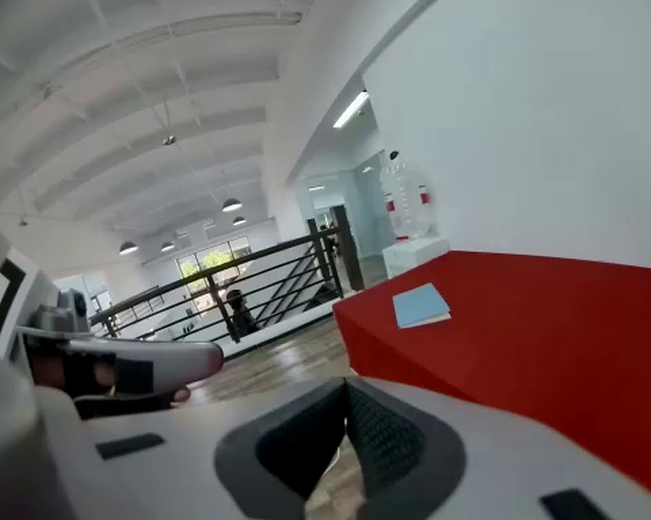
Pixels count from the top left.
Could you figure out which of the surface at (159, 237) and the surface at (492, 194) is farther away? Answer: The farther one is the surface at (159, 237).
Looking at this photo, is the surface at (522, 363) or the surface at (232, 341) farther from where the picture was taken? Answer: The surface at (232, 341) is further.
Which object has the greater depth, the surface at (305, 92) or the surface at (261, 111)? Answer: The surface at (261, 111) is the farther one.
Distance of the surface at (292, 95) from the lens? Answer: 2.46 m or so.
